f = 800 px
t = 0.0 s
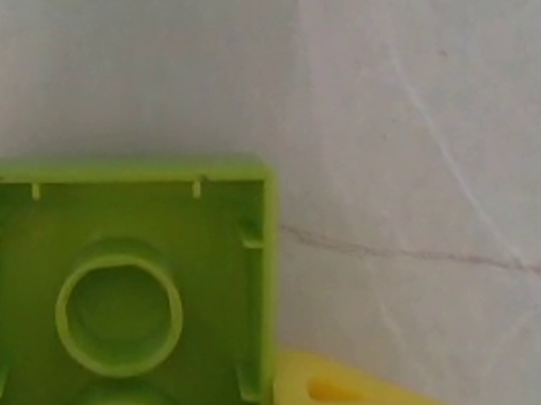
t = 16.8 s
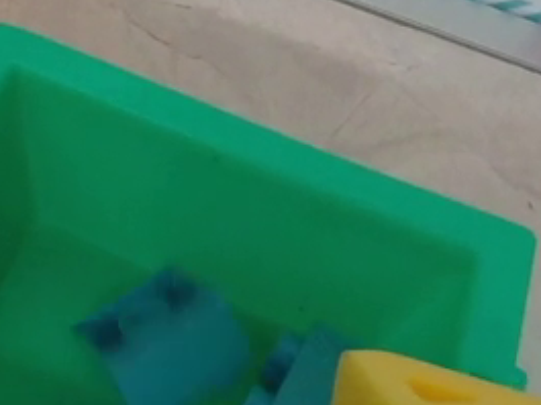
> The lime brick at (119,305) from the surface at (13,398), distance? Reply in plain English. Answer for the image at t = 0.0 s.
Close to 0.014 meters.
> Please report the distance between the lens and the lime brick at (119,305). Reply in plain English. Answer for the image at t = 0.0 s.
Roughly 0.084 meters from the viewpoint.
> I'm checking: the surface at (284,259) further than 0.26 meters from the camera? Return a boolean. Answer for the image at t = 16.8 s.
false
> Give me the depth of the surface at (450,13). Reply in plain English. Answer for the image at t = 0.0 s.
About 0.095 meters from the camera.
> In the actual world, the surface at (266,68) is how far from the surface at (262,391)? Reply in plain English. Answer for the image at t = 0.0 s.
I get 0.036 meters.
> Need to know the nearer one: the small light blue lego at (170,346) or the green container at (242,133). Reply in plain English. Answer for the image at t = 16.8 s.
I'd say the green container.
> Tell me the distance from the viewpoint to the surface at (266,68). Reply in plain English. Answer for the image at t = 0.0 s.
It's about 0.093 meters away.
